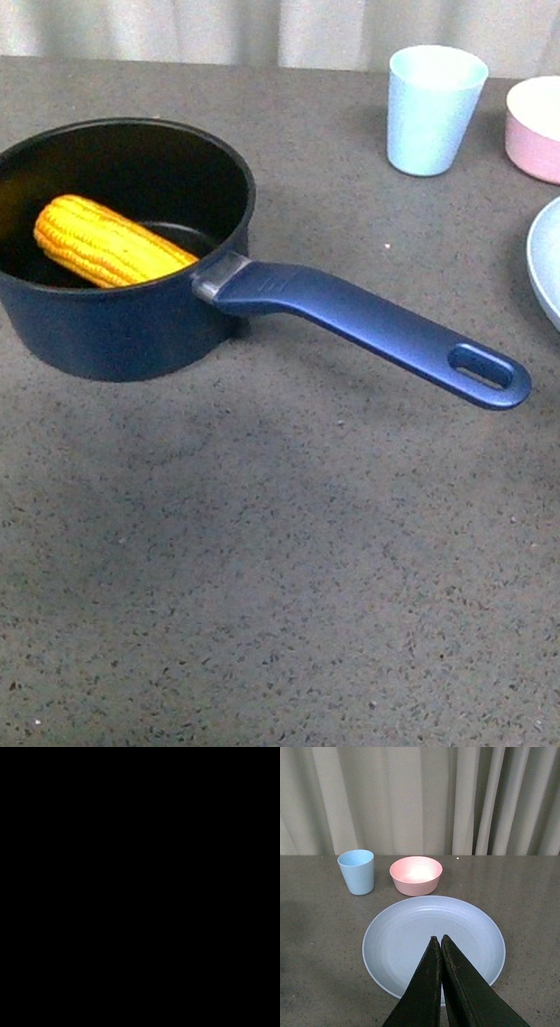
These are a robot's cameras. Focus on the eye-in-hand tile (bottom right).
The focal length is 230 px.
The longest side of the light blue cup at 357,871 is approximately 105 mm.
Between the pink bowl at 416,874 and the pale blue plate at 409,939, the lens is nearest to the pale blue plate.
Measured across, the light blue cup at 357,871 comes to 68 mm.
distance from the pale blue plate at 409,939 to the pink bowl at 416,874 is roughly 219 mm
